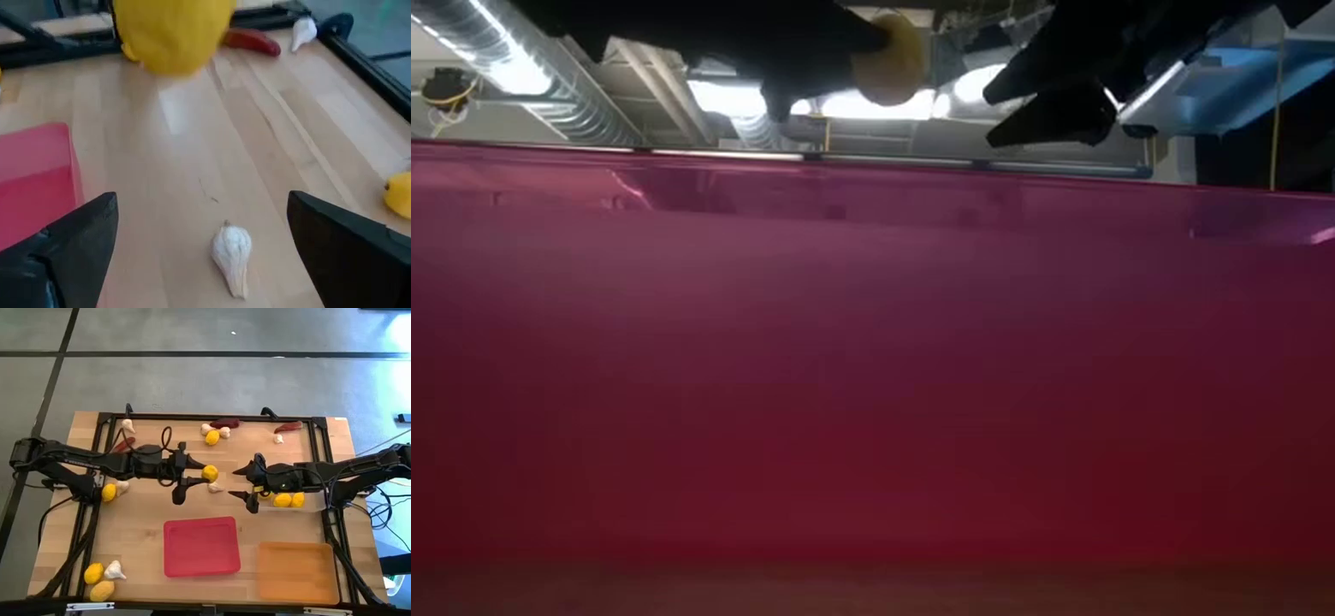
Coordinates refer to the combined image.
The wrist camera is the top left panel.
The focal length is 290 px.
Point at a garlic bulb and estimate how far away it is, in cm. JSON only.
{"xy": [232, 252], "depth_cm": 26.7}
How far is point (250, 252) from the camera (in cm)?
27.6
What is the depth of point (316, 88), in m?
0.47
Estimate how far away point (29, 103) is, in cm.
48.0
